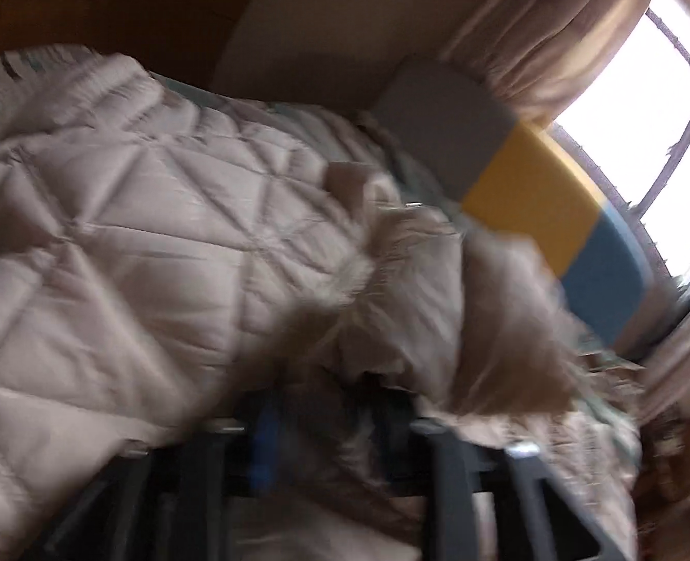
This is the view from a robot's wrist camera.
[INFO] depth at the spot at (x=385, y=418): 0.086 m
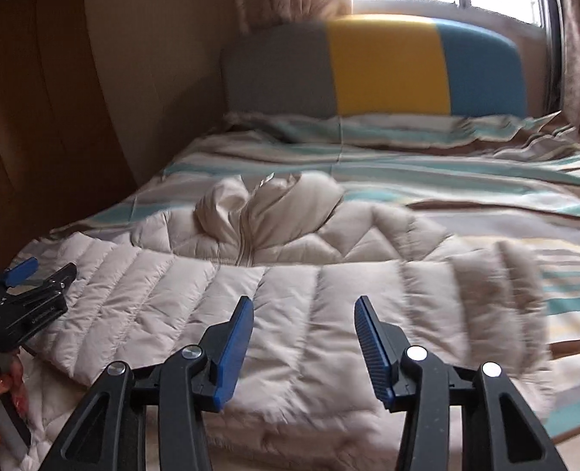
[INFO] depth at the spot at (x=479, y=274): 0.159 m
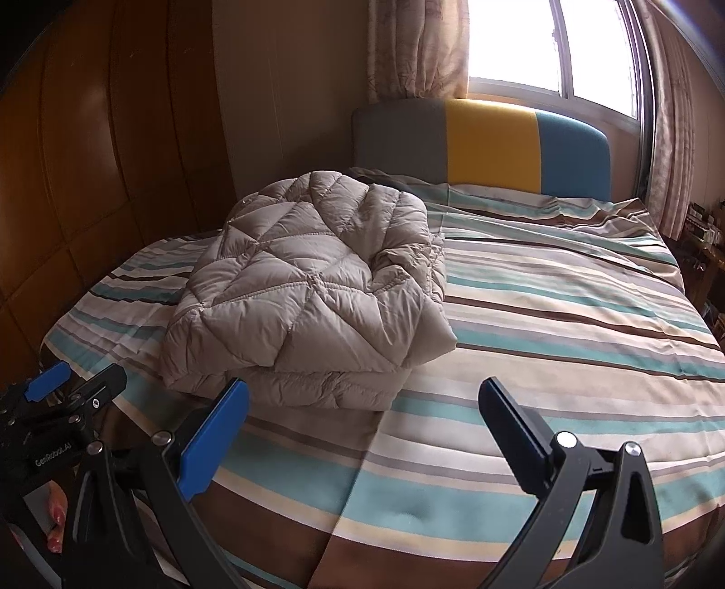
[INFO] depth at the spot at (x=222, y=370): 0.207 m
